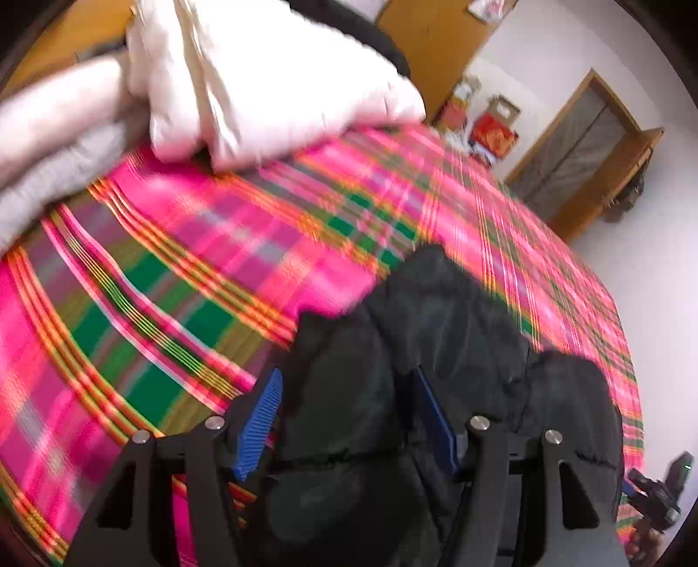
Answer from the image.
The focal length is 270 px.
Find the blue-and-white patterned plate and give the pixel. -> I don't see a blue-and-white patterned plate.
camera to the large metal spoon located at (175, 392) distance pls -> This image doesn't seem to have a large metal spoon in it.
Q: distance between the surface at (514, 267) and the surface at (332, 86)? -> About 50.2 cm.
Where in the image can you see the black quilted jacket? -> (436, 349)
